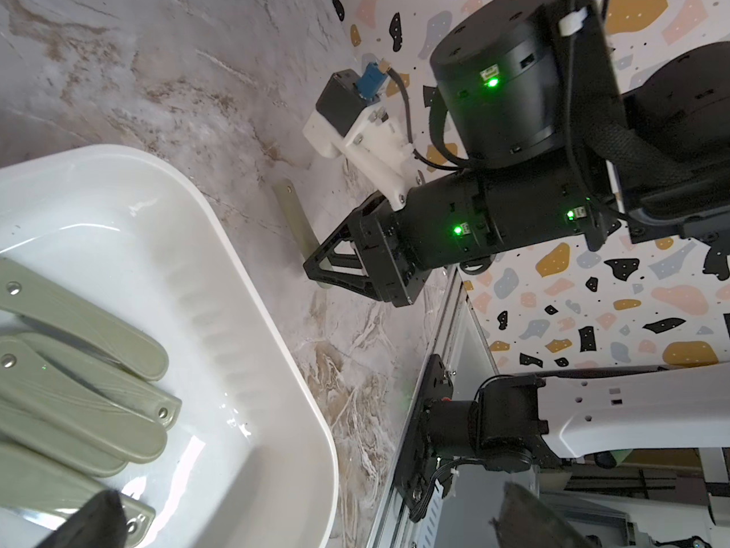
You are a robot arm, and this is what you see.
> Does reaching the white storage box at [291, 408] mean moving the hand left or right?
left
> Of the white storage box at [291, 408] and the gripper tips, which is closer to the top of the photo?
the white storage box at [291, 408]
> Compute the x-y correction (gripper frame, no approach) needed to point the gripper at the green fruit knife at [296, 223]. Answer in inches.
0.6 inches left, 1.0 inches down
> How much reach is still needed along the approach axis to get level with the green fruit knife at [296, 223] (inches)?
roughly 11.6 inches
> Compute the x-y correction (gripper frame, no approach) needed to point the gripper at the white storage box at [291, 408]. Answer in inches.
0.5 inches left, 3.6 inches down
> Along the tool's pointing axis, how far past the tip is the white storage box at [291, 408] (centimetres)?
roughly 13.0 centimetres
